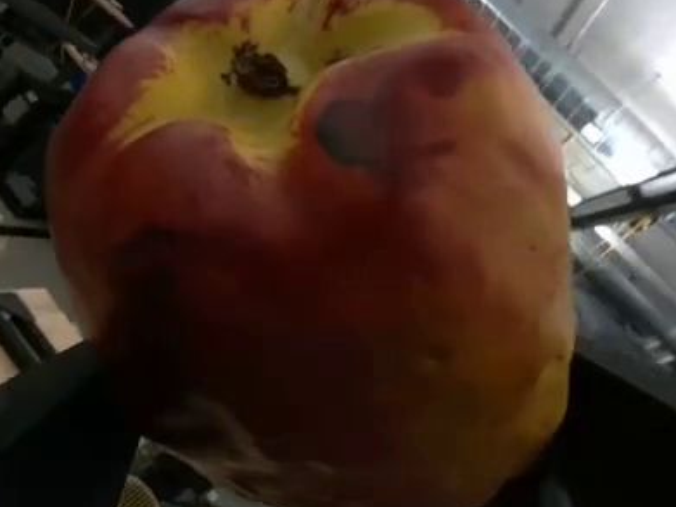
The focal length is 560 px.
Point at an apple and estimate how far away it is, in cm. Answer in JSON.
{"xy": [317, 231], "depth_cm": 6.3}
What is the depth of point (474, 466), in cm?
7.4
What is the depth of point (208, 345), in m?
0.07
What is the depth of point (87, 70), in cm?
321.8
